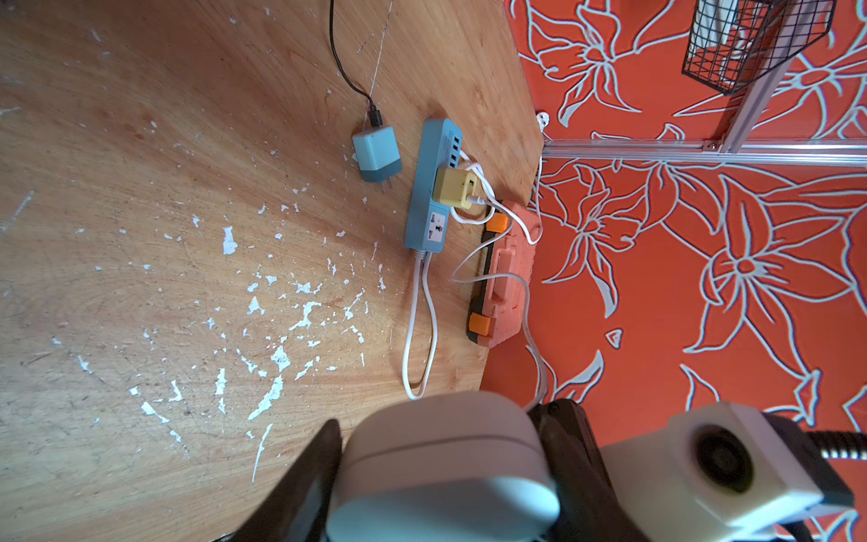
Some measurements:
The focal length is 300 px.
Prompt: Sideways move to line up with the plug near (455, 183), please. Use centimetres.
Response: right 2

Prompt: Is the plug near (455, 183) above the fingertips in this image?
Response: yes

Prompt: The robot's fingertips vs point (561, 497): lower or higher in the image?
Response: higher

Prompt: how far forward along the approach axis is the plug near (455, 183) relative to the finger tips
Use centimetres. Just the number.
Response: 30

